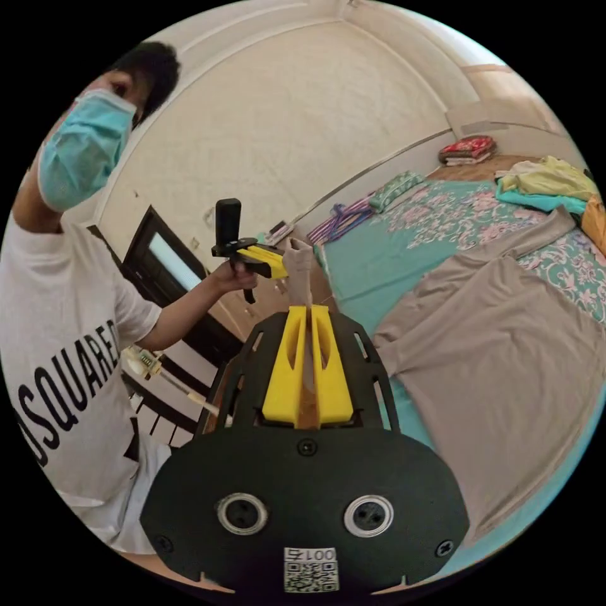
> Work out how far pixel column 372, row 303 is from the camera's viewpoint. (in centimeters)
59.7 cm
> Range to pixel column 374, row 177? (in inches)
53.6 in
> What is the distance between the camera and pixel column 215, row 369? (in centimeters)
231.1 cm
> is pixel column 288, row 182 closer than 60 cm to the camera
no
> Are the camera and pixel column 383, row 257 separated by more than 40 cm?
yes
